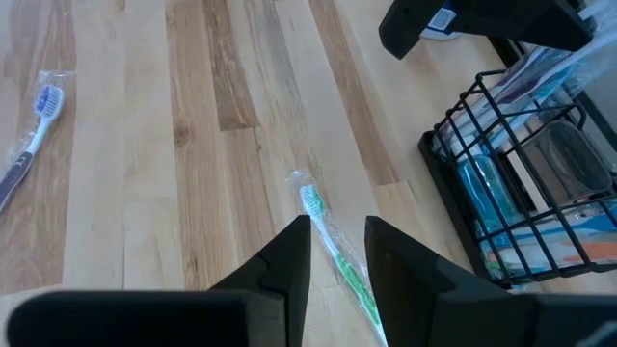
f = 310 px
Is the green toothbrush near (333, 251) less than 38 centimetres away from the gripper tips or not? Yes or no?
Yes
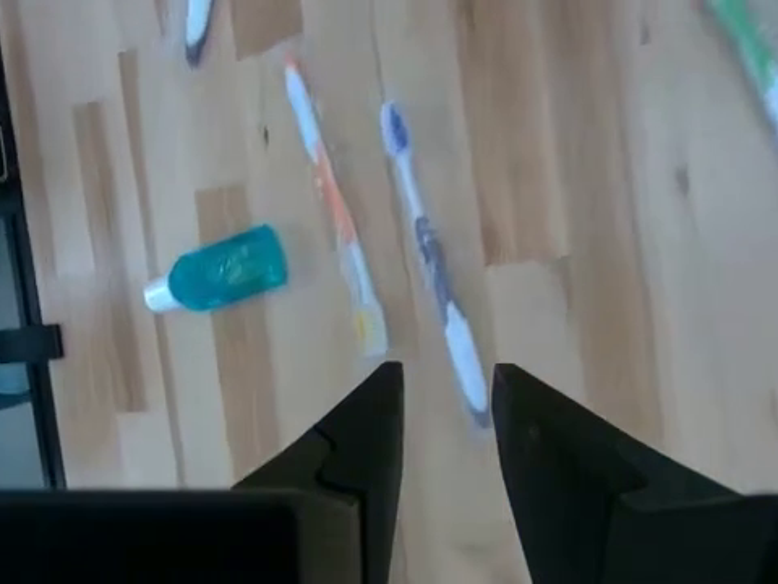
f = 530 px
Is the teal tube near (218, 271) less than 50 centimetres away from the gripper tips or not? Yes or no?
Yes
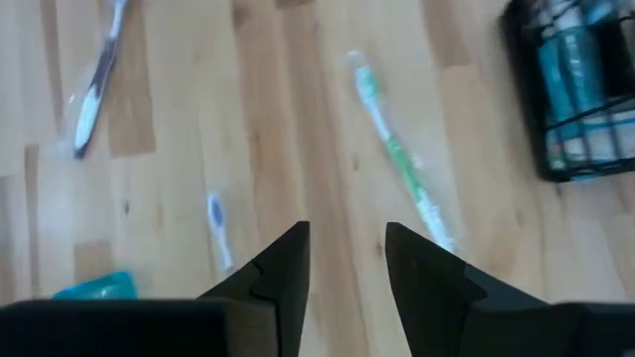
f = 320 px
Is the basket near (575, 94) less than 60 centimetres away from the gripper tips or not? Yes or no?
Yes
